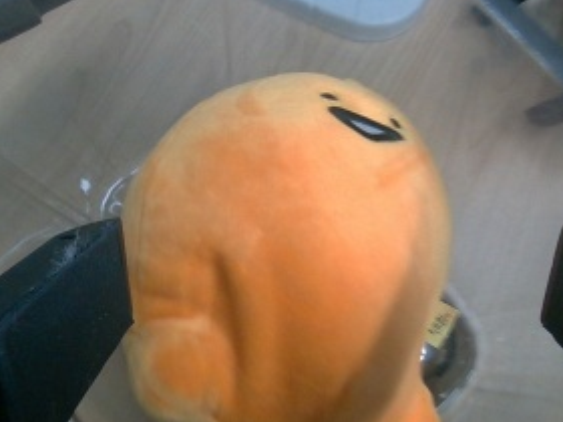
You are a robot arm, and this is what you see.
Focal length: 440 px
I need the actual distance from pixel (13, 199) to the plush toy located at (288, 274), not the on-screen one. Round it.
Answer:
~18 centimeters
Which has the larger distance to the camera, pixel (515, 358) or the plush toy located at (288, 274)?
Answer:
pixel (515, 358)
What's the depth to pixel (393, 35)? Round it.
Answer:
~28 centimeters
